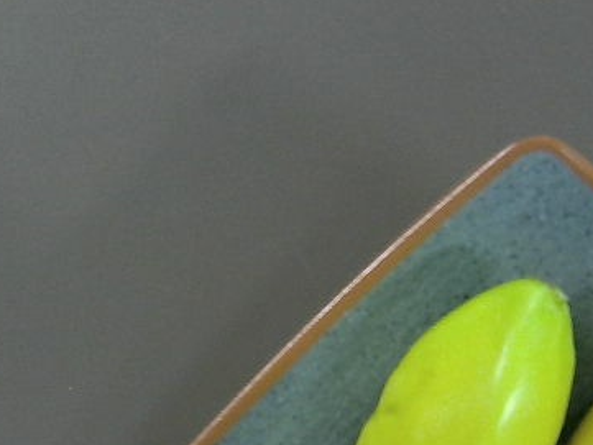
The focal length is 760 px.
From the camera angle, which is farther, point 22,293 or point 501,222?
point 22,293

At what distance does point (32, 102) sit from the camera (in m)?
0.232

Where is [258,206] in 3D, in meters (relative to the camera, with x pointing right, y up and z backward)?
(-0.012, 0.005, -0.232)

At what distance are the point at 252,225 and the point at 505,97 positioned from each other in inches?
3.32

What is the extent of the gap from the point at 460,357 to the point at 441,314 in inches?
0.71

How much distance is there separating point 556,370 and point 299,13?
12.9cm

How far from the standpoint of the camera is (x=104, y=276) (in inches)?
9.14

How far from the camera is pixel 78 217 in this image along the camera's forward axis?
0.232 metres

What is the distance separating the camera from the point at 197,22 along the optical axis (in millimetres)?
232

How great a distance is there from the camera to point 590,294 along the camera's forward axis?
0.580ft

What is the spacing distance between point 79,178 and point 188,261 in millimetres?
42

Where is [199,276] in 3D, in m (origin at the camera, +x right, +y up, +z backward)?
(-0.030, -0.017, -0.232)

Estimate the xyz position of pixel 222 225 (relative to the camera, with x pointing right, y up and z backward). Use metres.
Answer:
(-0.023, -0.001, -0.232)

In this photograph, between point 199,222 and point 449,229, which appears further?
point 199,222

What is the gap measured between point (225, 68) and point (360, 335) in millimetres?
99

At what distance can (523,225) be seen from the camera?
17.0 centimetres

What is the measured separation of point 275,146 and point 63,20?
7.6 cm

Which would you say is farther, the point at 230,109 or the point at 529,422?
the point at 230,109

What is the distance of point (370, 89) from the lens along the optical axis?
0.763 ft

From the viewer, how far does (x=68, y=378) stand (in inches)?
9.14

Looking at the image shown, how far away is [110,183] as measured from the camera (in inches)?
9.14
